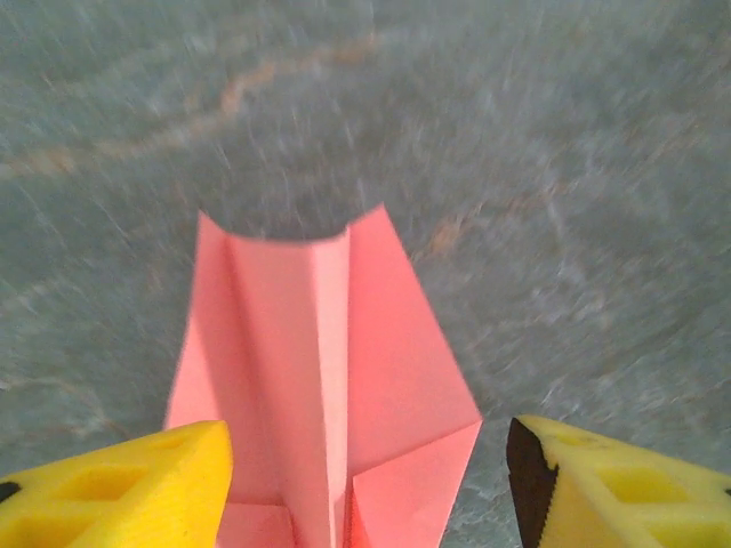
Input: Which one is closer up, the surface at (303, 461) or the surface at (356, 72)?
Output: The surface at (303, 461) sits closer.
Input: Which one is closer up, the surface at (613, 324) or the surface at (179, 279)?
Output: The surface at (179, 279) sits closer.
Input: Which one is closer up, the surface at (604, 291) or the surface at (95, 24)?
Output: The surface at (95, 24) sits closer.
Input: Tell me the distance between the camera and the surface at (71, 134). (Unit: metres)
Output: 0.178 meters, roughly.
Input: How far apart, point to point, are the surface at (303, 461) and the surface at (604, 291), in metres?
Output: approx 0.166 meters
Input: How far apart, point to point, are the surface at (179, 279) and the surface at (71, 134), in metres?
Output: It's about 0.073 meters.
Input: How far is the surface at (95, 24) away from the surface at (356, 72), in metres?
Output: Approximately 0.115 meters.
